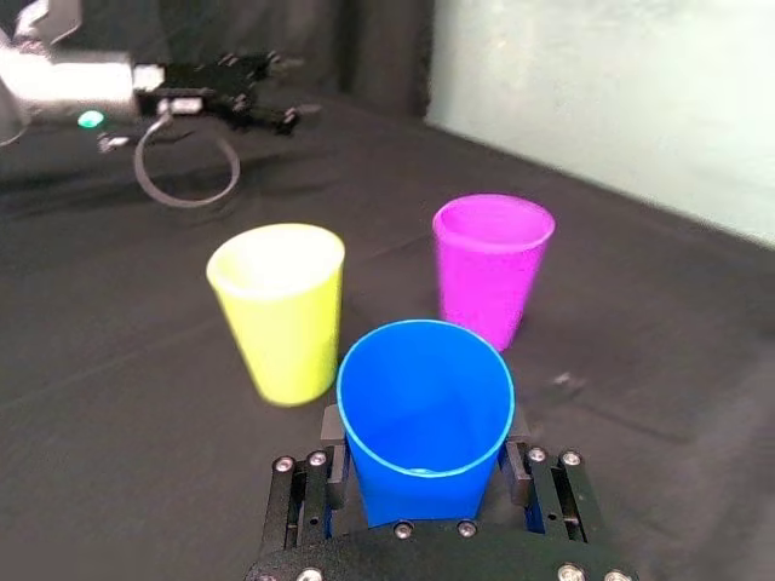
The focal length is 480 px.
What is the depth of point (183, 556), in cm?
19.6
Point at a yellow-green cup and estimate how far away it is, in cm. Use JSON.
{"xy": [280, 310], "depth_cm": 21.0}
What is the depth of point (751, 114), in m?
0.592
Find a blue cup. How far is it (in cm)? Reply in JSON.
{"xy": [424, 387], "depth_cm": 19.0}
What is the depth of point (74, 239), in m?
0.411
